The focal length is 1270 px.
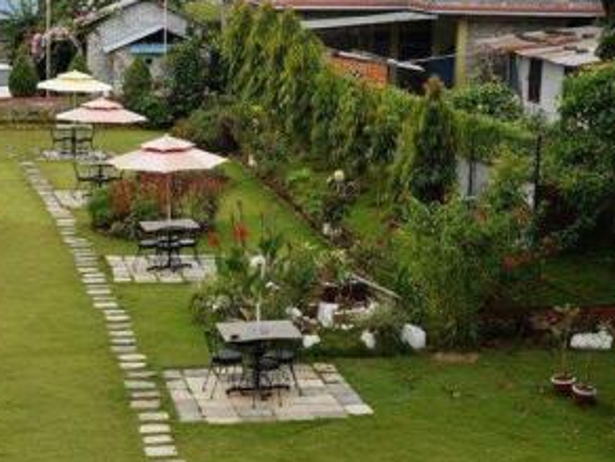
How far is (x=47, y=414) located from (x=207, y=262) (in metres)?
7.89

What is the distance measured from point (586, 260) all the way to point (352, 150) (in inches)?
261

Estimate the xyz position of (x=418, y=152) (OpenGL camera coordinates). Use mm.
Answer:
(1875, 1331, -21871)

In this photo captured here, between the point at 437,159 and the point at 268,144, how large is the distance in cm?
812

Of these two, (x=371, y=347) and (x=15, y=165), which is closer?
(x=371, y=347)

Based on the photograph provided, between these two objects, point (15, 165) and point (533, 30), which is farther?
point (533, 30)

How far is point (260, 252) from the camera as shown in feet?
64.4

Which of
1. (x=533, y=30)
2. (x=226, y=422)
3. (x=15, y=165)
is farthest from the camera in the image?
(x=533, y=30)

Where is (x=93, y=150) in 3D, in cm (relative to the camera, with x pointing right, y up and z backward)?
(-557, 208, -3284)

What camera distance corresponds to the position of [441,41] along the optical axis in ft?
124

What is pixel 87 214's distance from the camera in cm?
2522

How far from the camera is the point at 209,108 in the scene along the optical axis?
1348 inches

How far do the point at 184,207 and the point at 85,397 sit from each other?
9.64 meters

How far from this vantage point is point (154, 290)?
19.9 metres

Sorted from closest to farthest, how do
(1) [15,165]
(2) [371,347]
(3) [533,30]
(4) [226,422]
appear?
(4) [226,422], (2) [371,347], (1) [15,165], (3) [533,30]

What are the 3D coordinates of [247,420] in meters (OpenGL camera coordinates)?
(-0.67, -2.11, -14.24)

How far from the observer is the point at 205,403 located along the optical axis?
14.7 metres

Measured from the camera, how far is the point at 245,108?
31607mm

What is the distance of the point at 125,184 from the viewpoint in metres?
24.3

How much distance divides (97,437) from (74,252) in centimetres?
912

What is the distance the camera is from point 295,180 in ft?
84.5

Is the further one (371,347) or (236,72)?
(236,72)

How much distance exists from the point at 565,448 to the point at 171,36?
30756mm
